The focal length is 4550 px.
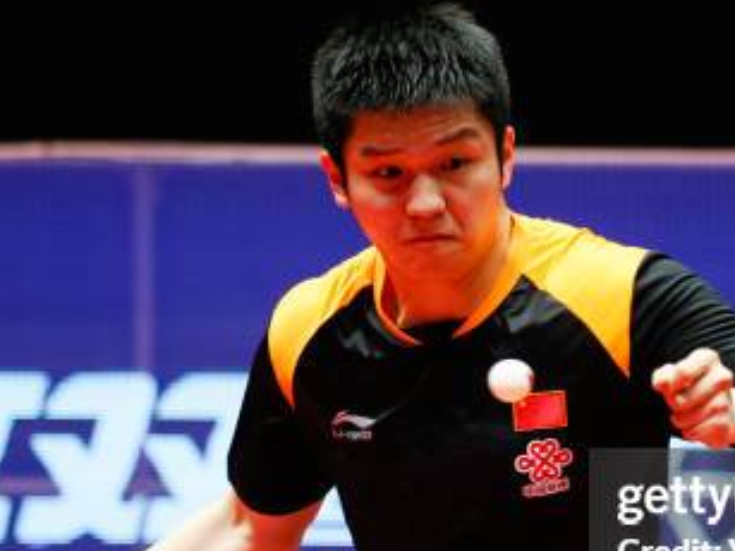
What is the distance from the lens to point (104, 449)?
36.6 feet

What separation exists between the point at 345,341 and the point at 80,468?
17.8ft

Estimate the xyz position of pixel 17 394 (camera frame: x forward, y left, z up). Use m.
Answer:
(11.26, 0.86, -0.29)

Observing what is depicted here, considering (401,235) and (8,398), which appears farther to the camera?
(8,398)

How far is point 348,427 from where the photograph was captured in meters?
5.68

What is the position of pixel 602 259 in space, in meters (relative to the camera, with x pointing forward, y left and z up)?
(5.61, -0.29, 0.02)

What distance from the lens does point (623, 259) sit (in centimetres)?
560

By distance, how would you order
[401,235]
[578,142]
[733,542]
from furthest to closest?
1. [578,142]
2. [733,542]
3. [401,235]

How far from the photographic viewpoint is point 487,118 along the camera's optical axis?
5530mm

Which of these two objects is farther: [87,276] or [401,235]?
[87,276]

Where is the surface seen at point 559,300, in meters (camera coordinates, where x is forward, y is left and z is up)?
(5.57, -0.23, -0.03)

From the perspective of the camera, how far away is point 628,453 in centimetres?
559

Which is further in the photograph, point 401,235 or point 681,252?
point 681,252

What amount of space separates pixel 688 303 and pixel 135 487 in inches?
225

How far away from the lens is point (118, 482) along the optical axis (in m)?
11.1

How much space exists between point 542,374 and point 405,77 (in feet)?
1.33

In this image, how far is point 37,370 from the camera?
37.0ft

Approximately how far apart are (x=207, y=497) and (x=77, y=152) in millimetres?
914

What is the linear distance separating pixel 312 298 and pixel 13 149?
5.43m

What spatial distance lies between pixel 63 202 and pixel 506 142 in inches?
226

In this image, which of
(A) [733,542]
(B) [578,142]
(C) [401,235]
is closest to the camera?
(C) [401,235]

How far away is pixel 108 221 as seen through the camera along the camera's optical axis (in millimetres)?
11347

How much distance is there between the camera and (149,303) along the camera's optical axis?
447 inches
